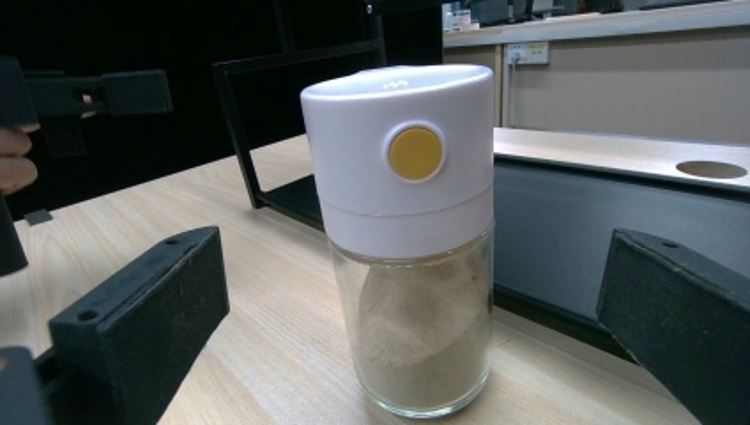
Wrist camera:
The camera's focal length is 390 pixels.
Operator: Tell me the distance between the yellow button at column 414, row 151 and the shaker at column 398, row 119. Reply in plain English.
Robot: Around 0.4 inches, point to point.
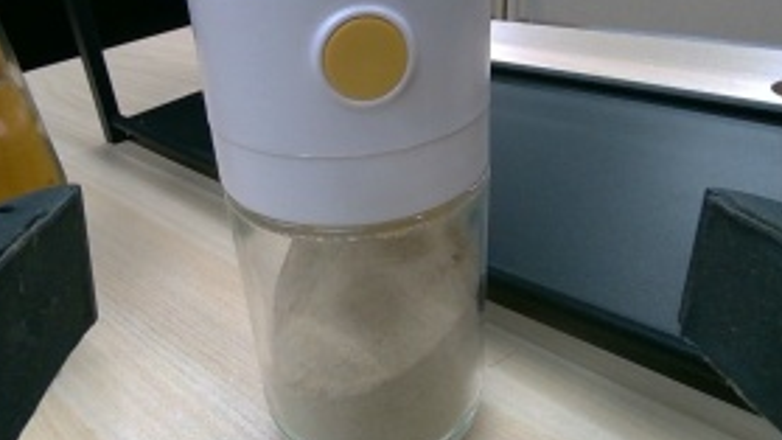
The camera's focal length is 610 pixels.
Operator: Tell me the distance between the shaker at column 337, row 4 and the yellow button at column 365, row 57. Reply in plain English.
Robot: Around 0.4 inches, point to point.
